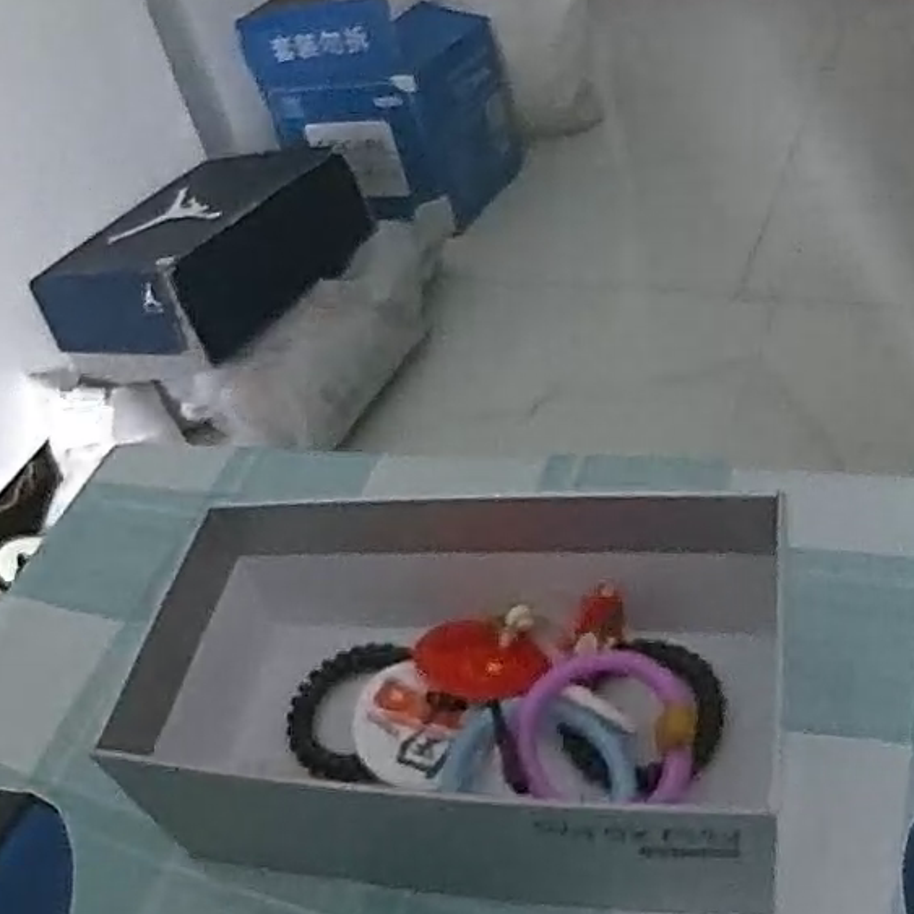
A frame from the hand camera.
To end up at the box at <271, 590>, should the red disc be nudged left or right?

left

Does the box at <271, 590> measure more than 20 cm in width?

no

